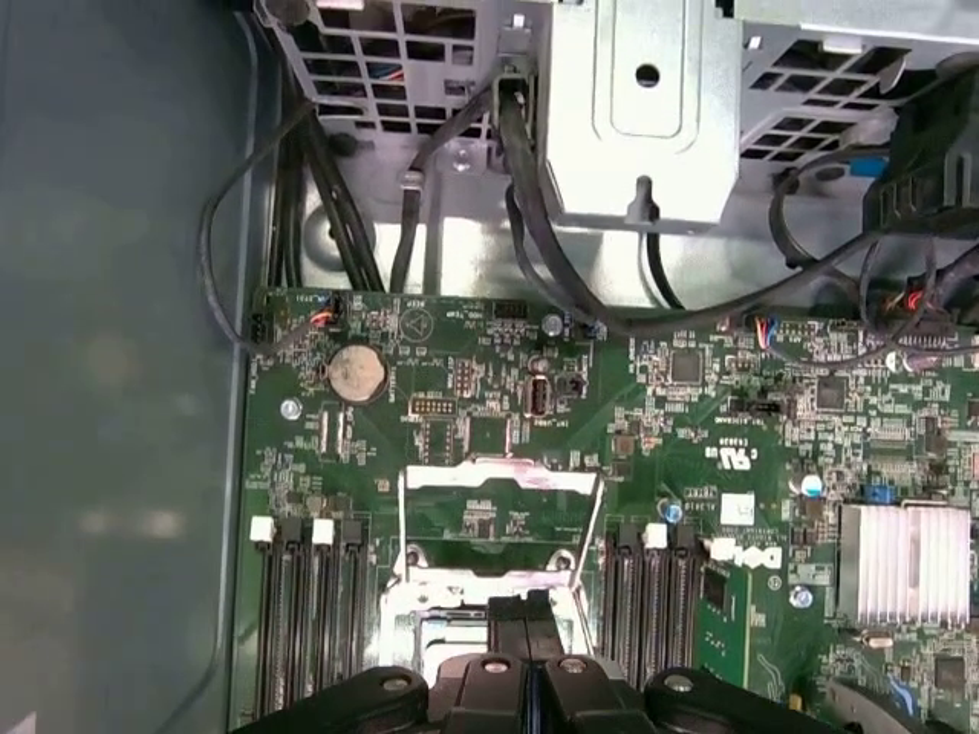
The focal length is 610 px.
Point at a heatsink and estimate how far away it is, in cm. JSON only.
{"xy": [903, 554], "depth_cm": 22.3}
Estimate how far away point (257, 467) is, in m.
0.220
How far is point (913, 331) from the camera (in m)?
0.231
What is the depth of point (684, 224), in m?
0.150
